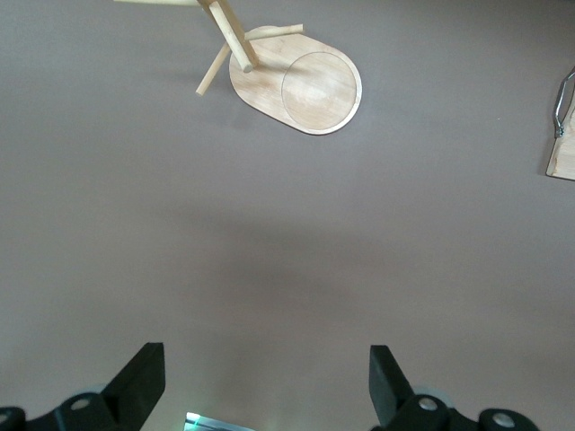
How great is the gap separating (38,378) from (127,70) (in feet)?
2.055

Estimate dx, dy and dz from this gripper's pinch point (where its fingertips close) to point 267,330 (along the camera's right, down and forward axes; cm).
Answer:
(-3.2, 14.5, 48.0)

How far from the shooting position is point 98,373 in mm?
685

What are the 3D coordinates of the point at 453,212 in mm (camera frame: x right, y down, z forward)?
(273, -12, 582)

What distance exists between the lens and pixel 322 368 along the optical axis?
653mm

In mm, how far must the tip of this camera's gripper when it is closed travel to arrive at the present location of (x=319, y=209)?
441

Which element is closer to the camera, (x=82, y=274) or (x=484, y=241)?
(x=484, y=241)

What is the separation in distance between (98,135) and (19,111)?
5.57 inches

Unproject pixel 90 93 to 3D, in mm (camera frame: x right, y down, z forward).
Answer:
(-335, -210, 578)

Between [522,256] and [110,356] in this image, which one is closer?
[522,256]

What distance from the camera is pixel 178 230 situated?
0.616m

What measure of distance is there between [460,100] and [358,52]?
0.177 meters

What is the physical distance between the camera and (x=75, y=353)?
2.226 ft

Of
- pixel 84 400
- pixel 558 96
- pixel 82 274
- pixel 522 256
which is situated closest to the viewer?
pixel 84 400

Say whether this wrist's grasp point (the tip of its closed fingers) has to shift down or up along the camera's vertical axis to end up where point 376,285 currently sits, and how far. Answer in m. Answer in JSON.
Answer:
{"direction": "down", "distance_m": 0.054}

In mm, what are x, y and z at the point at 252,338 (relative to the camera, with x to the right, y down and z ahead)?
(-70, 223, 649)

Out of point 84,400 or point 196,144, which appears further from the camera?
point 196,144

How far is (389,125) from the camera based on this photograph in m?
0.561

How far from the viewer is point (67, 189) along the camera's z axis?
61.3 cm

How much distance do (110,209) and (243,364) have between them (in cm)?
37.5

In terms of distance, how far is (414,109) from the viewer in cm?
55.4

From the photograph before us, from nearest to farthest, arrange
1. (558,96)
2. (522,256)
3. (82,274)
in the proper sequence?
(558,96)
(522,256)
(82,274)

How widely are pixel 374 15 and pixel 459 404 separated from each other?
27.56 inches

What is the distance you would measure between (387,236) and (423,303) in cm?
14.1

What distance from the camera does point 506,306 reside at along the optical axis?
0.608 m

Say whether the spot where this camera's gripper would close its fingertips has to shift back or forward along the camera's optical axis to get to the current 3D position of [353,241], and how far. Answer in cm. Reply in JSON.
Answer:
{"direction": "forward", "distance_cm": 43.7}

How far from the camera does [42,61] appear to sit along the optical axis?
57.2 cm
